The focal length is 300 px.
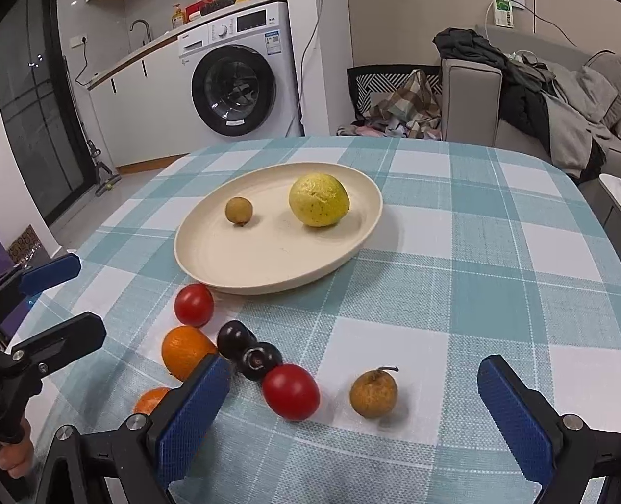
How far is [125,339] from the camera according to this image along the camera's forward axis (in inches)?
8.60

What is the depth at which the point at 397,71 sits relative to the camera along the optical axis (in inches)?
75.80

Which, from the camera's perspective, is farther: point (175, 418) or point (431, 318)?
point (431, 318)

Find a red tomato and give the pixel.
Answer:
(193,304)

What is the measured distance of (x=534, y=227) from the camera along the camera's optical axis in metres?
0.24

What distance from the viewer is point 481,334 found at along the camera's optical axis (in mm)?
170

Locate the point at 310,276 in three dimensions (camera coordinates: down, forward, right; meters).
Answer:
(0.017, 0.208, 0.000)

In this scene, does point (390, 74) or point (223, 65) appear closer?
point (223, 65)

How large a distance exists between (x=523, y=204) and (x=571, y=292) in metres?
0.13

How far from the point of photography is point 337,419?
14.8 centimetres

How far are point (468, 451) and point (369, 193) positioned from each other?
24.0cm

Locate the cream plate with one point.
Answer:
[252, 270]

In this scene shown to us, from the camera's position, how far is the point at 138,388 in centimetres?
18.1

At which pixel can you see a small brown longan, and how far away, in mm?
(238, 210), 296 mm

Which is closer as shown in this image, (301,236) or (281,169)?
(301,236)

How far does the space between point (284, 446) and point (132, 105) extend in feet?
7.90

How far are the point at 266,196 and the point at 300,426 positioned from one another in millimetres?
256

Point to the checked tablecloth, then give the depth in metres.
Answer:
[463, 250], 0.234 metres

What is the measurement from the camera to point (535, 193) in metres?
0.29

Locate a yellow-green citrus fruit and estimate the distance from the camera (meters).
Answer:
(319, 200), 0.261 meters

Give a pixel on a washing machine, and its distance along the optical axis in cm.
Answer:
[237,74], 137.8 cm

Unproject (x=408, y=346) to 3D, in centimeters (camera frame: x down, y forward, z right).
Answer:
(6.0, 17.6, 6.1)

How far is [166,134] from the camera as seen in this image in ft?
6.04
